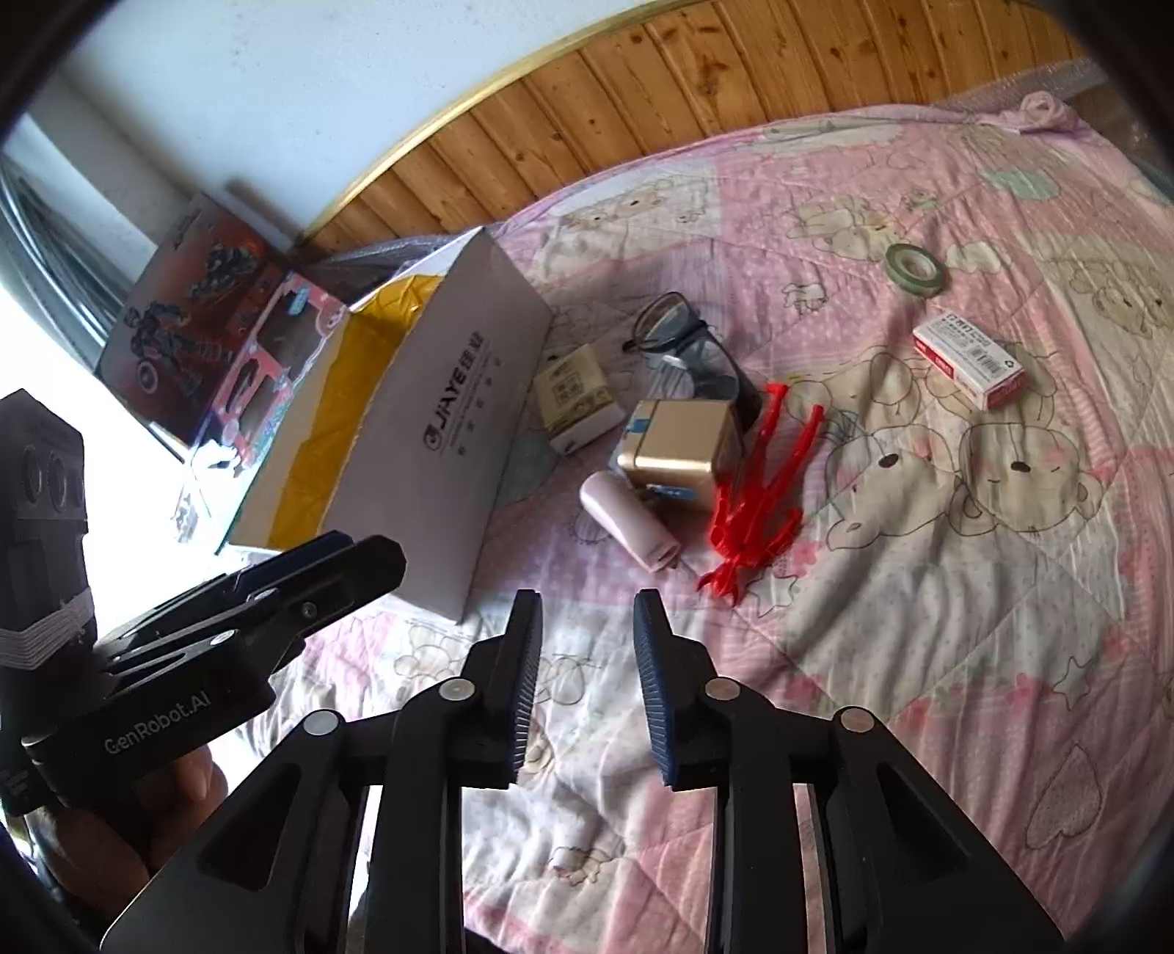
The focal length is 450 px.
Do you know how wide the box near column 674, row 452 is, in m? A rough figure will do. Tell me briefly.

Something like 0.06 m.

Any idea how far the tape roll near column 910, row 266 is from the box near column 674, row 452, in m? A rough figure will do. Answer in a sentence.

The distance is about 0.24 m.

